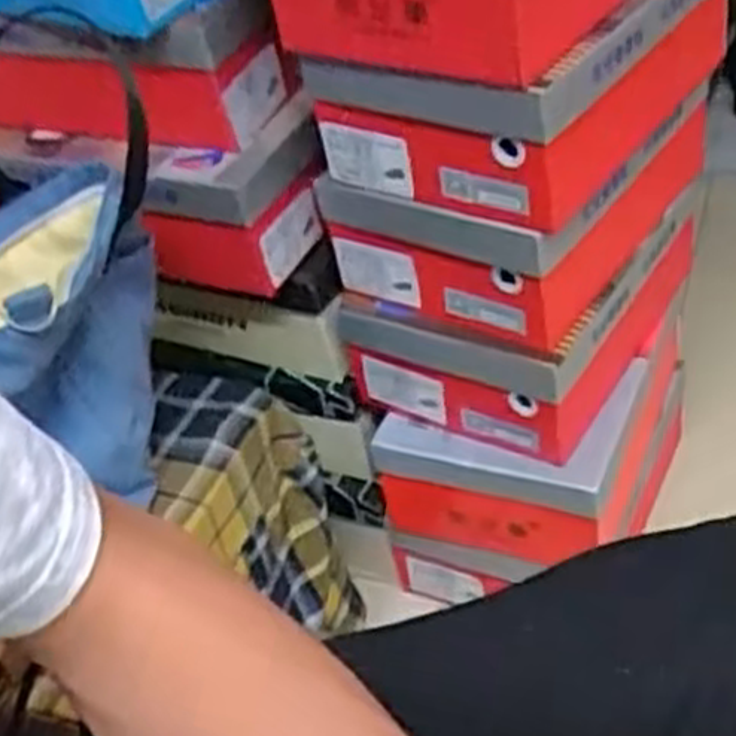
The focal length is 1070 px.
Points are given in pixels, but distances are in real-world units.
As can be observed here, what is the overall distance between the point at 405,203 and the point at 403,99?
0.299ft

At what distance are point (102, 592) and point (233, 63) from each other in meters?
0.546

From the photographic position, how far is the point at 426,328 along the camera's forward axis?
86.5 cm

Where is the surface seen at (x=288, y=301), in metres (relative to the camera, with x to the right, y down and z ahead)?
(-0.069, -0.058, 0.946)

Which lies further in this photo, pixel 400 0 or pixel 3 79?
pixel 3 79

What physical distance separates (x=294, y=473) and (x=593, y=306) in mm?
277

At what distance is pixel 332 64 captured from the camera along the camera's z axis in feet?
2.542

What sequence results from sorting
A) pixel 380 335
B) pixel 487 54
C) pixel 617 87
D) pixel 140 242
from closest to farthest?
pixel 487 54 < pixel 617 87 < pixel 140 242 < pixel 380 335

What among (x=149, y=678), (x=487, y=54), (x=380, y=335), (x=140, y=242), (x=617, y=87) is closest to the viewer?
(x=149, y=678)

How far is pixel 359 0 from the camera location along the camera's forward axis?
0.707 meters

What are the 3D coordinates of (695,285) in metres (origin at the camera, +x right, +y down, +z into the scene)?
(0.405, -0.102, 1.301)

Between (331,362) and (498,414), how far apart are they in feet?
0.553

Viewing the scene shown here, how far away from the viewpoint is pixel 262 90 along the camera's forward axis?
0.867 meters

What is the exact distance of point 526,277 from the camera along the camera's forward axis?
2.542 ft

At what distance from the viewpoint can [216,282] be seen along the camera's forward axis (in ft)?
3.115

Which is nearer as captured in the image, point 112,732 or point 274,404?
point 112,732

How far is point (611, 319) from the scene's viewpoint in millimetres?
870

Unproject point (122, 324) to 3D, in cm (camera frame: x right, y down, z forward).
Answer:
(-18.0, -3.3, 80.7)

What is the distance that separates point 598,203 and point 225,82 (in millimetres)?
297

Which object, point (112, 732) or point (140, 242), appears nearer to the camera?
point (112, 732)

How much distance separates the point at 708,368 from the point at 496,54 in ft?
2.524

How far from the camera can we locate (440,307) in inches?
33.61

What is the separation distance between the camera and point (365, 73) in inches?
29.78
